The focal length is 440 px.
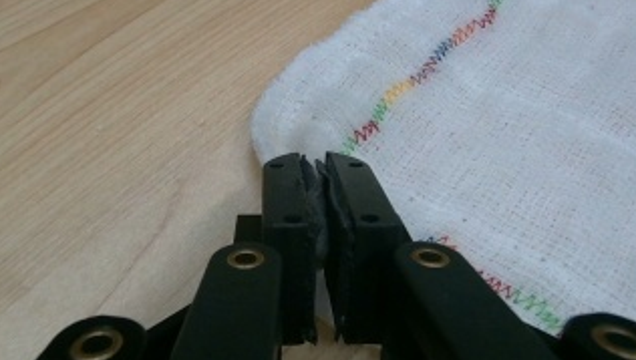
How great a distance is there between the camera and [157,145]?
11.8cm

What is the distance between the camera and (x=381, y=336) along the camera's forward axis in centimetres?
8.4

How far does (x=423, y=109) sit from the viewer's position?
0.427ft

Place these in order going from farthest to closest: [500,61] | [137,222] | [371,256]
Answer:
[500,61] → [137,222] → [371,256]

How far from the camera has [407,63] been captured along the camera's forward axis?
14.2 centimetres

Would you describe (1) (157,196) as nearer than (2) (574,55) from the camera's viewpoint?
Yes

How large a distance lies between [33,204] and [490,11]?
158 mm

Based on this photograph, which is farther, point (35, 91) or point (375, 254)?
point (35, 91)

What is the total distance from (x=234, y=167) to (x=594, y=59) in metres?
0.128

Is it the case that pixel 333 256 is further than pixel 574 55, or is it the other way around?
pixel 574 55

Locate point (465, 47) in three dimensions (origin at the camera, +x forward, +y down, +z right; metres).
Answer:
(0.152, -0.044, 0.049)

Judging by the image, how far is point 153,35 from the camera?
136 millimetres

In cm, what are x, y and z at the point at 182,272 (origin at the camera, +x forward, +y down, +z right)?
(10.3, 2.3, -3.3)

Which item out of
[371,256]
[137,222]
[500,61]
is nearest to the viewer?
[371,256]

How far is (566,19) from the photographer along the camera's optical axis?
0.542ft

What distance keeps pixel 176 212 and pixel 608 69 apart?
0.487ft

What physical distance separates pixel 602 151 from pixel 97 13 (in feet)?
0.535

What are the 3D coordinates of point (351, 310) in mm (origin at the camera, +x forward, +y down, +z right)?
(82, 25, 6)

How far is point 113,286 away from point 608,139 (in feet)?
0.488

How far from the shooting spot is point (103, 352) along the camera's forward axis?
0.186 feet

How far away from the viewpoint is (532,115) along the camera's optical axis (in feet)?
0.465

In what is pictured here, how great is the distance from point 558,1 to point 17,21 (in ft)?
0.610

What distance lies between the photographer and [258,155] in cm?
11.9
